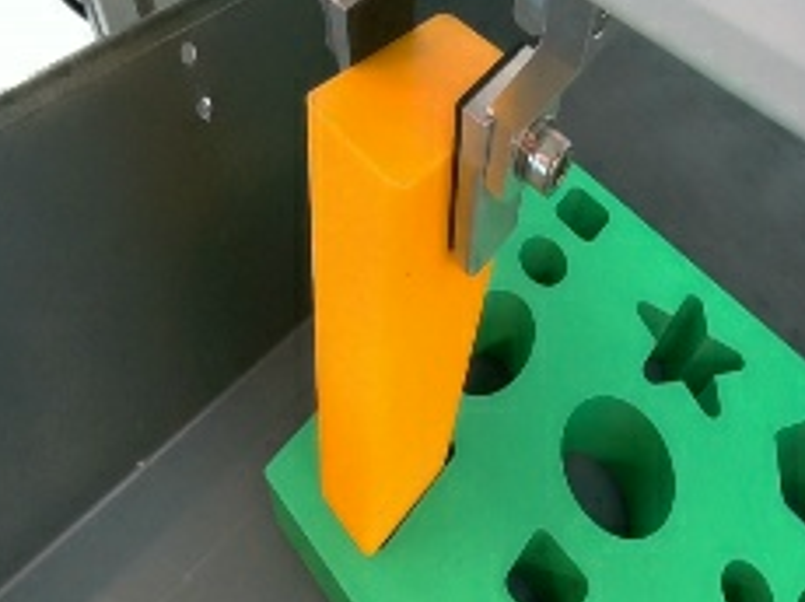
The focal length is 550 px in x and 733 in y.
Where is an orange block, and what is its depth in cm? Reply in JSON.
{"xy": [397, 316], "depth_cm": 13.6}
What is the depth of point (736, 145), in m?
0.331
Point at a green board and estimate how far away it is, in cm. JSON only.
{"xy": [575, 561], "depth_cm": 23.1}
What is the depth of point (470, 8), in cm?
33.6
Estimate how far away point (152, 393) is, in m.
0.278
